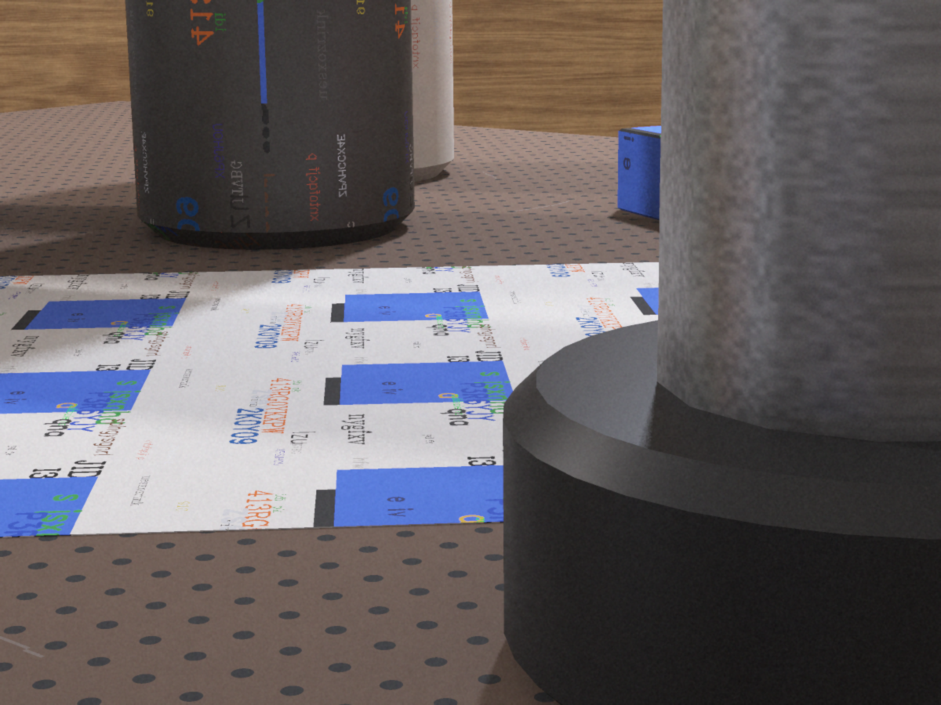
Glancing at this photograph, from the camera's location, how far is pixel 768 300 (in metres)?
0.182

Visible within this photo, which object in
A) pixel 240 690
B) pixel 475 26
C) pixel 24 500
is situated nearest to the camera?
pixel 240 690

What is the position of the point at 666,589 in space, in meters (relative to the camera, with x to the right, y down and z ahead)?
(0.020, 0.024, 0.174)

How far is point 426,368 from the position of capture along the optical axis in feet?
1.164

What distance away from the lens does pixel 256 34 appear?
475mm

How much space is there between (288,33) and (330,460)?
0.701 feet

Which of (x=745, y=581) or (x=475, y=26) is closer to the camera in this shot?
(x=745, y=581)

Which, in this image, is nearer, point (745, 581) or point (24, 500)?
point (745, 581)

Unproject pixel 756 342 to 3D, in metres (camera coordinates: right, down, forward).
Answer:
(0.031, -0.001, 0.184)

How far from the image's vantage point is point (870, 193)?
0.174 m

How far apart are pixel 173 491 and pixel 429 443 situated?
48 millimetres

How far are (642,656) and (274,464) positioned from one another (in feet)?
0.408

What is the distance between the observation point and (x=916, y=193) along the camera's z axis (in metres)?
0.173

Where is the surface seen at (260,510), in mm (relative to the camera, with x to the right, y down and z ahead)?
(-33, 25, 267)

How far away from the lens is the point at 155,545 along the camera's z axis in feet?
0.830

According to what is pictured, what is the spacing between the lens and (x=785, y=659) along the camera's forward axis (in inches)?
6.64

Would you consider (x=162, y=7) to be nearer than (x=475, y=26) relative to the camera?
Yes

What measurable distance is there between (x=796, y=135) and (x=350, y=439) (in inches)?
5.70

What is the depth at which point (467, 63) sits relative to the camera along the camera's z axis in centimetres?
281.5

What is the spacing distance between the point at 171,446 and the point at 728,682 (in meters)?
0.152

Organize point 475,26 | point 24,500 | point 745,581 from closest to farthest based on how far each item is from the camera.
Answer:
point 745,581
point 24,500
point 475,26

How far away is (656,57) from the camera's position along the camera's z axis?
112.42 inches
